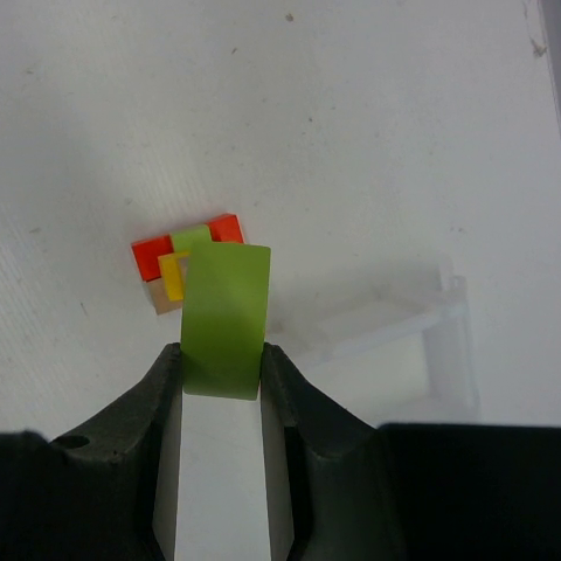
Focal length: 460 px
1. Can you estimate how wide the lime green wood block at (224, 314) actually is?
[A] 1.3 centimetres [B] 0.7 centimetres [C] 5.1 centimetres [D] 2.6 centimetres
D
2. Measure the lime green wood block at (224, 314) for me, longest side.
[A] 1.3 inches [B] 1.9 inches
B
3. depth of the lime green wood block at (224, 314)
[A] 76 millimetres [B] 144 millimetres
B
